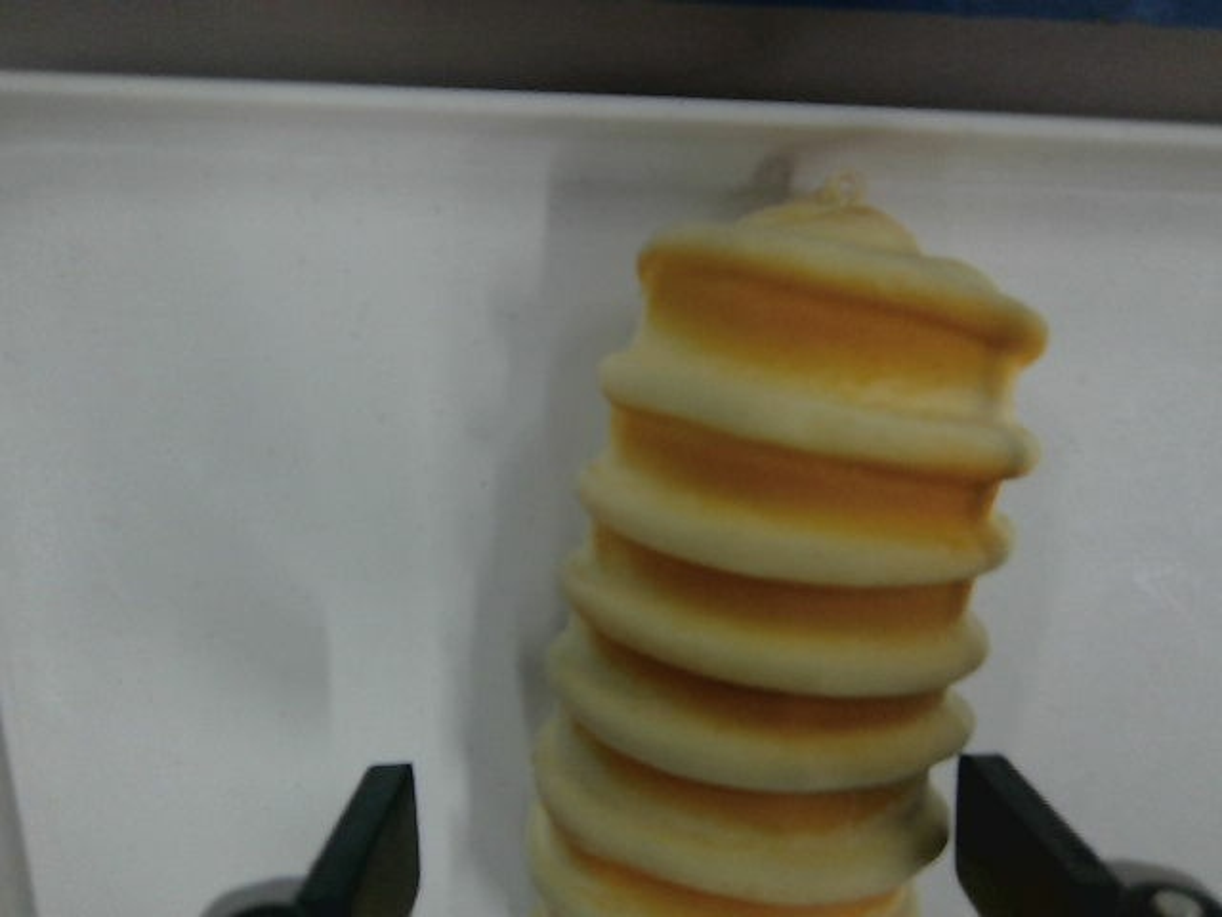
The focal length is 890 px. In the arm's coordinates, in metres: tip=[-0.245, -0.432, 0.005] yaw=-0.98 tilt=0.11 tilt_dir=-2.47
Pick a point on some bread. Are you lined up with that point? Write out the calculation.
Bread: pixel (802, 575)
Spot straight below the gripper: (675, 742)
Gap right in the picture ≈ 0.012 m
Gap up in the picture ≈ 0.054 m
Picture right, in the arm's axes = (cos(yaw), sin(yaw)) = (cos(-0.98), sin(-0.98)) = (0.557, -0.830)
Picture up, in the arm's axes = (-sin(yaw), cos(yaw)) = (0.830, 0.557)
Move = gap right × picture right + gap up × picture up = 0.012 × (0.557, -0.830) + 0.054 × (0.830, 0.557) = (0.052, 0.020) m
New position = tip + move = (-0.245, -0.432) + (0.052, 0.020) = (-0.193, -0.412) m
Length of the move = √(0.052² + 0.020²) = 0.056 m
Lined up (within 0.02 m)? 0.056 ≥ 0.02, so no
